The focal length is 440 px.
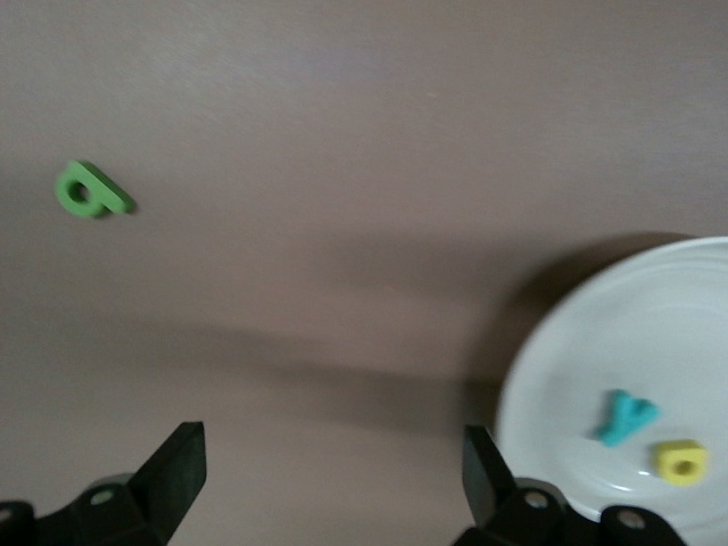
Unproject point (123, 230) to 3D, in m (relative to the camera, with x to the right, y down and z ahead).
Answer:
(-0.128, -0.023, 0.230)

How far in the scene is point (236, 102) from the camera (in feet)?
0.699

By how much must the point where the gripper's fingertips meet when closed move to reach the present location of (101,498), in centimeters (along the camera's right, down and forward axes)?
(-5.2, -0.6, -6.0)

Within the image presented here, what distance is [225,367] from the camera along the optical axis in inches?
9.78

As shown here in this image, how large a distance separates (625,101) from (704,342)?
0.441 feet

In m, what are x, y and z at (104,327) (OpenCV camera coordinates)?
(-0.147, 0.029, 0.244)

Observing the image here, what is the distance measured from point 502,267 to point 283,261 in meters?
0.114

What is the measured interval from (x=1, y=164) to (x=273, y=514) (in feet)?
0.814

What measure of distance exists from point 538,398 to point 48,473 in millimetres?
297

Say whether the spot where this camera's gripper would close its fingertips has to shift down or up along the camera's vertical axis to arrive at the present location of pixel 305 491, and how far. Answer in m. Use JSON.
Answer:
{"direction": "down", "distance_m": 0.073}

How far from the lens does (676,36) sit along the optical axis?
201mm

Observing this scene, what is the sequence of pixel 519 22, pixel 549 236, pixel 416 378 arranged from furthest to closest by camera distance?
pixel 416 378, pixel 549 236, pixel 519 22

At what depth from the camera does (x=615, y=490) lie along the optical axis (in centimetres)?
25.7

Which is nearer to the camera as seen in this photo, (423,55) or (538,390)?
(423,55)

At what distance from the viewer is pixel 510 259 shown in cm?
22.9

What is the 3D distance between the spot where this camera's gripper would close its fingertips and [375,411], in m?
0.093

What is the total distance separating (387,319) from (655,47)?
182 millimetres

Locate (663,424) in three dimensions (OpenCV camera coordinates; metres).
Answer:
(0.168, 0.085, 0.246)

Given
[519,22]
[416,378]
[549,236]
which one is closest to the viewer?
[519,22]

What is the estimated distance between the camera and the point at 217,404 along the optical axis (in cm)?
25.4

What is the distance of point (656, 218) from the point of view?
8.71 inches

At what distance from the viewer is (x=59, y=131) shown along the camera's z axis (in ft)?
0.715

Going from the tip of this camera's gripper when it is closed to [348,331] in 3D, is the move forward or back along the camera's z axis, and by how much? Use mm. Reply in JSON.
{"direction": "forward", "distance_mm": 77}

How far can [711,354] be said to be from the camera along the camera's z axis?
0.235 m

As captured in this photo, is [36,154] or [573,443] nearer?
[36,154]

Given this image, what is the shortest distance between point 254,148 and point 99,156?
79 millimetres

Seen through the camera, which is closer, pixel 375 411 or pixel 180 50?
pixel 180 50
